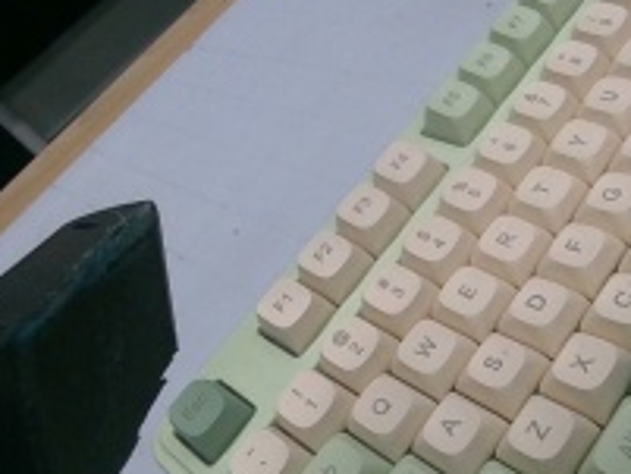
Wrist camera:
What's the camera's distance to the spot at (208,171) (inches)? Approx. 13.5 inches.
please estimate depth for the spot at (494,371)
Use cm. Approx. 15.8 centimeters.
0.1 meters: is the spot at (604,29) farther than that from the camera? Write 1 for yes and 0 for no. 1
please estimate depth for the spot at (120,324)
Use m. Approx. 0.089 meters.
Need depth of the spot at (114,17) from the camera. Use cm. Approx. 170.7 centimeters.
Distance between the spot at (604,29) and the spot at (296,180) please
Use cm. Approx. 14.1 centimeters.
